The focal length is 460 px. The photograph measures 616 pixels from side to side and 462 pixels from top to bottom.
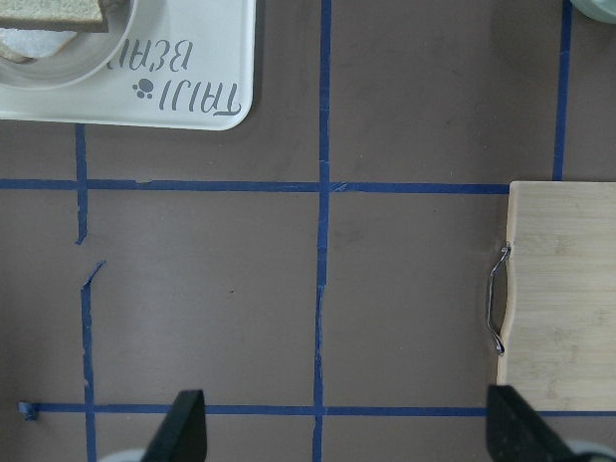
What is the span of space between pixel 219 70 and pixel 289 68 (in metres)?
0.068

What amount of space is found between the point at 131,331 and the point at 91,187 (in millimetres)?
153

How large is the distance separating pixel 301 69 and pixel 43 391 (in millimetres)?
430

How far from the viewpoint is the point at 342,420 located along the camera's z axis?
0.496 metres

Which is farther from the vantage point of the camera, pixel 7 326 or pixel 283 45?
pixel 7 326

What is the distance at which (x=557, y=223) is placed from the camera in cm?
45.6

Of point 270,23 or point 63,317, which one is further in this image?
point 63,317

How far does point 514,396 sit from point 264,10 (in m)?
0.420

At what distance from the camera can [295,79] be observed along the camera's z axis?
0.454 metres

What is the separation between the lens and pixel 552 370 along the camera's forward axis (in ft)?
1.554

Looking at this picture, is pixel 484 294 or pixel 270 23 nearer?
pixel 270 23

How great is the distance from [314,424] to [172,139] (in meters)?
0.334

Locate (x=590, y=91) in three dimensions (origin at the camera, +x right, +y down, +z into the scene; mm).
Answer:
(282, -140, 454)

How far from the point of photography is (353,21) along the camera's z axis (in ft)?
1.466

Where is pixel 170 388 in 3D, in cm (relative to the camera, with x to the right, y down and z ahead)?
(-14.5, 16.7, 49.0)

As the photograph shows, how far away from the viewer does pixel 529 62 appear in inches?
17.76

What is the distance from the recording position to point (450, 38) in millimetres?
449

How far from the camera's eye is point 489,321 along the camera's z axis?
0.478 m

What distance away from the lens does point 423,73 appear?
0.453 meters

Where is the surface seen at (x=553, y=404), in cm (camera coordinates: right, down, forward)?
(25.7, 18.2, 47.8)

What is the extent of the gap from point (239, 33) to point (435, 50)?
19.3 cm
